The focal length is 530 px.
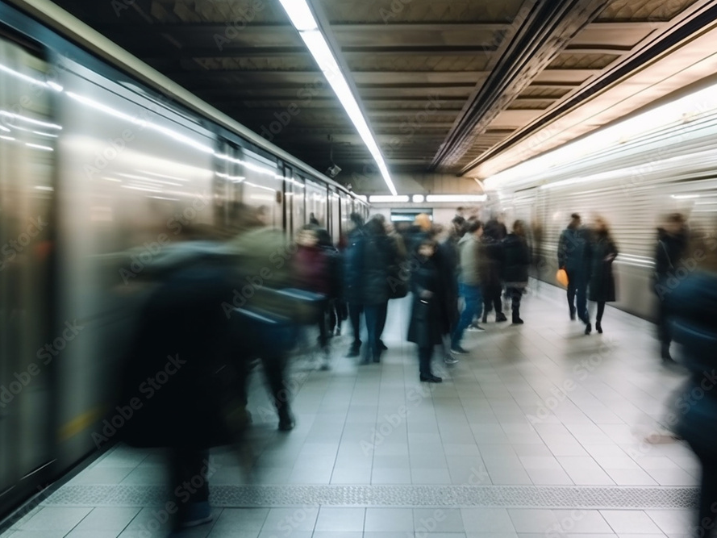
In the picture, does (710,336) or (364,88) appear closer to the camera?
(710,336)

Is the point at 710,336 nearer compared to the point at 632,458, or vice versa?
the point at 710,336

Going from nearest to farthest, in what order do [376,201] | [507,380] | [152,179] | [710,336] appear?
[710,336], [152,179], [507,380], [376,201]

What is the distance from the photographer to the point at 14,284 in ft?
8.47

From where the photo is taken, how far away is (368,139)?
12.4 m

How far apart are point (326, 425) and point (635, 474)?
2.44 meters

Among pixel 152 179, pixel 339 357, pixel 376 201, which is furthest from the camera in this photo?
pixel 376 201

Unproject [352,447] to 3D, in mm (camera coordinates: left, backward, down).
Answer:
(54, -4286, 1444)

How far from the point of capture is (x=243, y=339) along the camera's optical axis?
2543mm

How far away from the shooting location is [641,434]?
4586 millimetres

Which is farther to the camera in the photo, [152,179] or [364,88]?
[364,88]

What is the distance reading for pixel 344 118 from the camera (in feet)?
40.2

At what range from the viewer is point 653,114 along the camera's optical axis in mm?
9481

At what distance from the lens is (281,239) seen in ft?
10.7

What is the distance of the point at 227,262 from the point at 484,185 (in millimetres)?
25775

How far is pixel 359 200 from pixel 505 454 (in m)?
16.8

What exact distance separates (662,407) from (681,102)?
18.5 feet

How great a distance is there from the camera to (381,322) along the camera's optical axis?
6910 millimetres

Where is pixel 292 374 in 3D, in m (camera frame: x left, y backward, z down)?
(0.80, -6.36, 1.28)

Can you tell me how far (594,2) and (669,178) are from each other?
459 centimetres

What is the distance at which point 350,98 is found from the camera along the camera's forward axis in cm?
827

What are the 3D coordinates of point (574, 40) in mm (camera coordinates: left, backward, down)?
(-2808, -6966, -2969)

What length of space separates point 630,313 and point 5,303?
10.5 m
